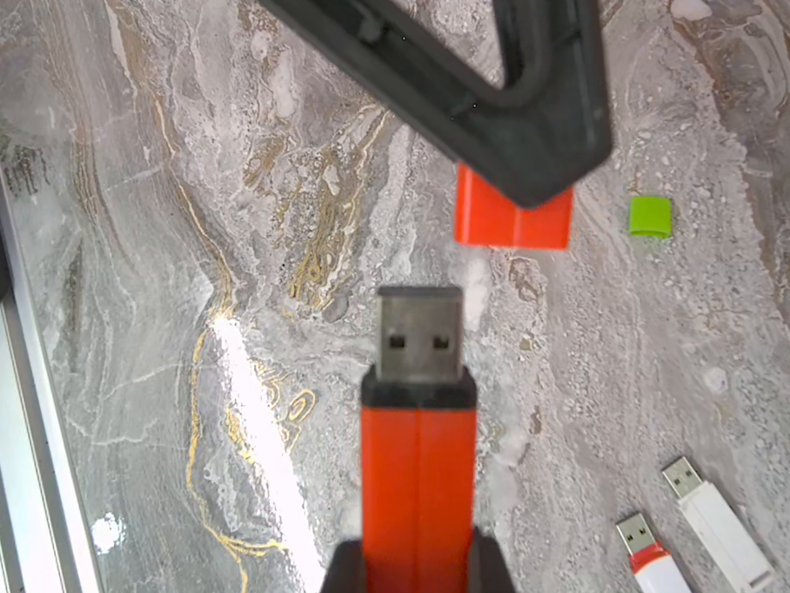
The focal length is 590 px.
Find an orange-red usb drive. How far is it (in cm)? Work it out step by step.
Location: (417, 387)
Endpoints: (362, 457), (474, 457)
Size in pixels = 474 - 362 = 112 px
Actual size ≈ 1.5 cm
Distance = focal length * actual size / size in pixels = 590 * 1.5 / 112 = 7.9 cm
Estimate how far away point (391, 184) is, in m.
0.310
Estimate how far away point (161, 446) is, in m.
0.301
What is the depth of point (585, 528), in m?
0.260
